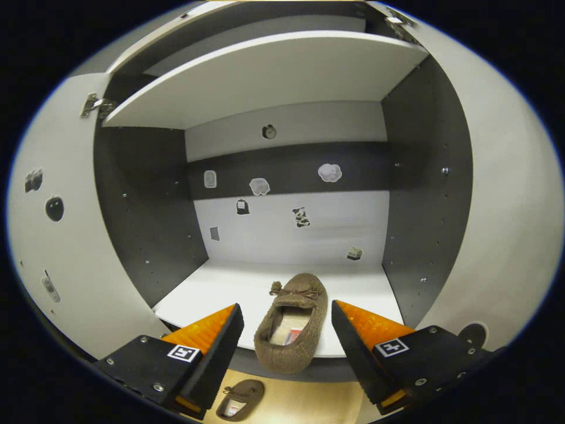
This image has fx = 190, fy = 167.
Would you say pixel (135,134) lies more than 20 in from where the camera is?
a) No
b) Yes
a

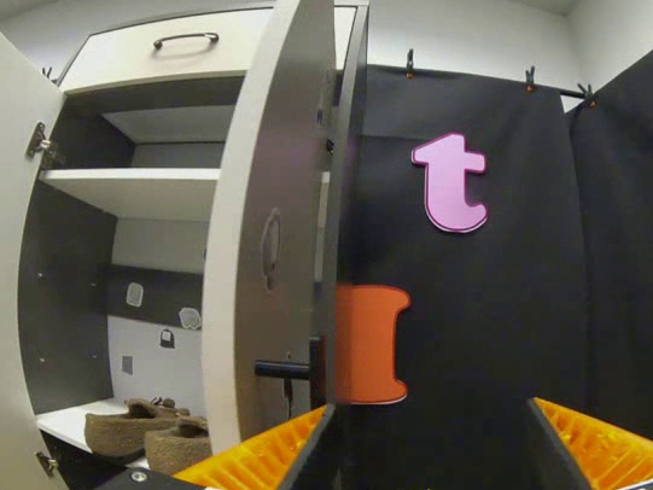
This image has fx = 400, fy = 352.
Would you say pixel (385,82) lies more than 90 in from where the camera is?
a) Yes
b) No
b

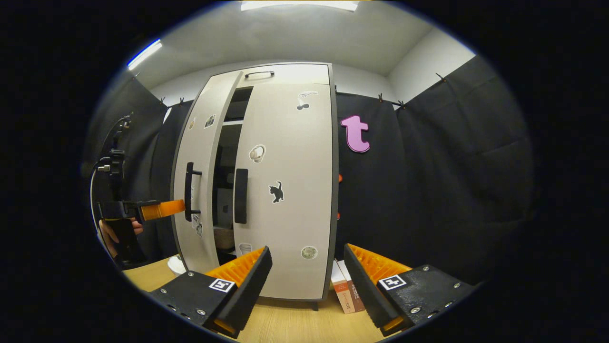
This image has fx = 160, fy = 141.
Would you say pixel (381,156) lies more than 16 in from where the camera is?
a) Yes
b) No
a

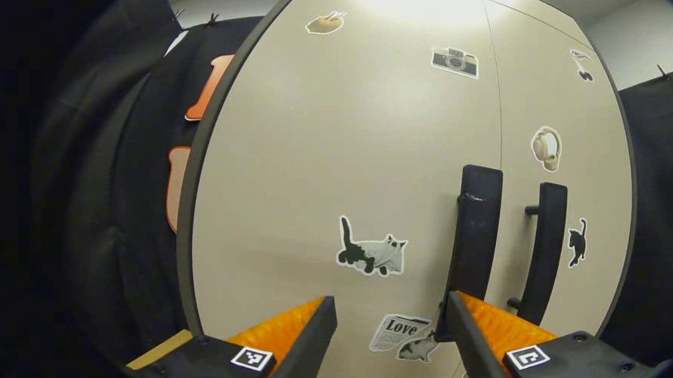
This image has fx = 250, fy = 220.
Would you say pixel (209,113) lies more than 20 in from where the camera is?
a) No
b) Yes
a

